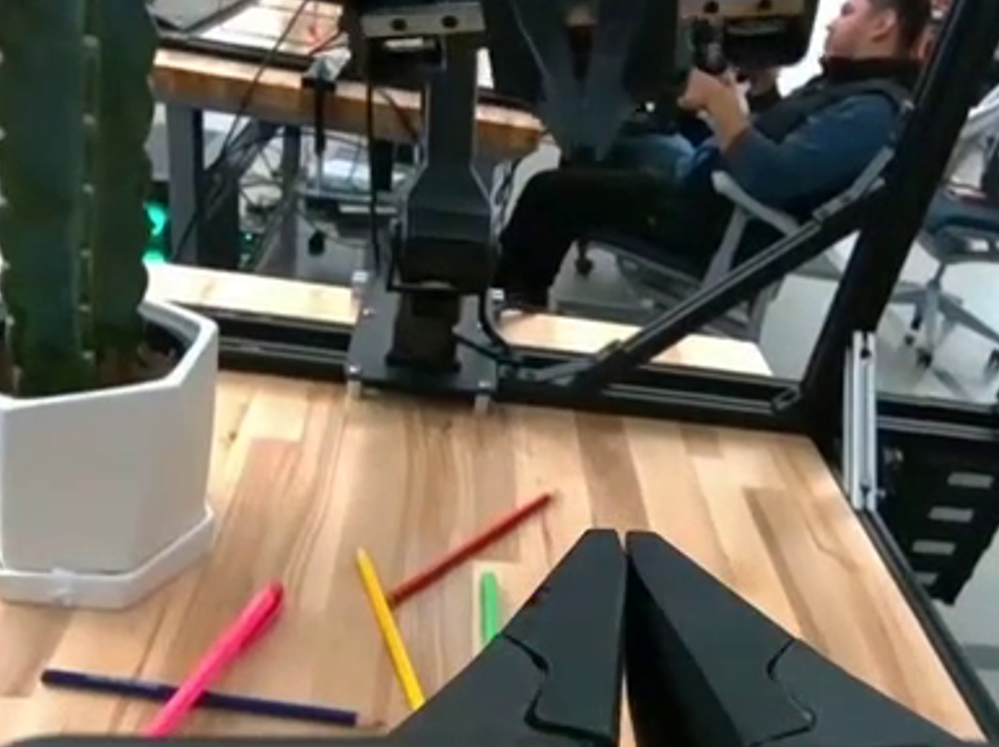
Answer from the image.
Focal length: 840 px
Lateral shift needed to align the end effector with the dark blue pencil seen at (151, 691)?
Left: 220 mm.
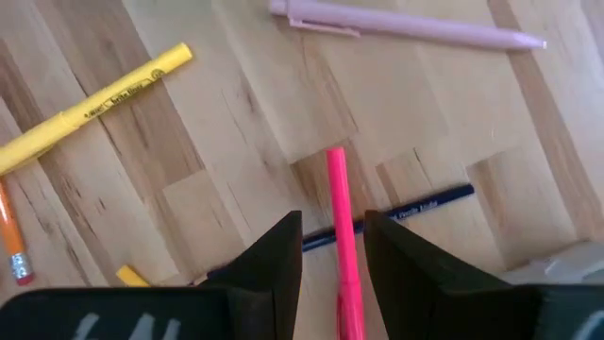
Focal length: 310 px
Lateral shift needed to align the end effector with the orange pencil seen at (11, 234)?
Left: 184 mm.
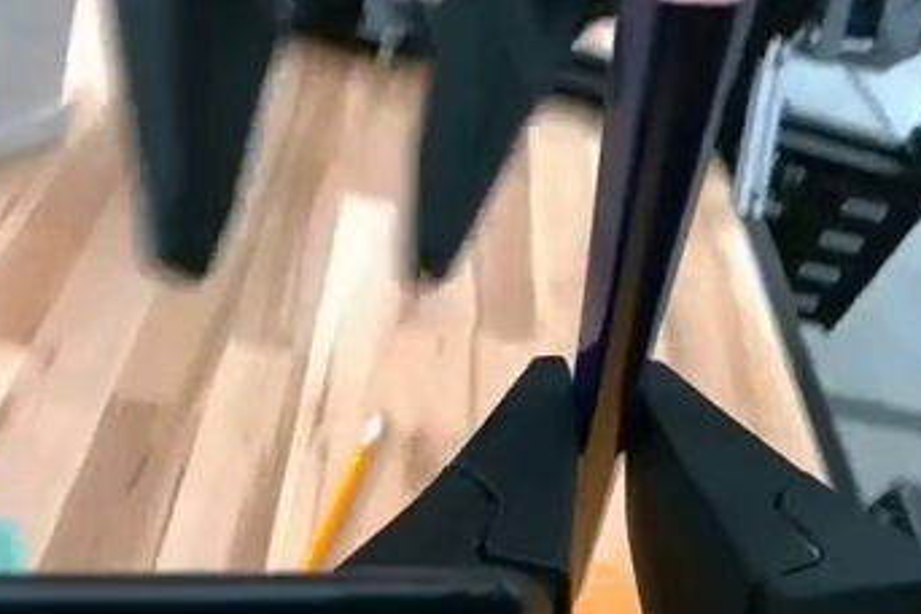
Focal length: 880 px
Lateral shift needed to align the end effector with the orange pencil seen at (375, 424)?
Left: 93 mm.
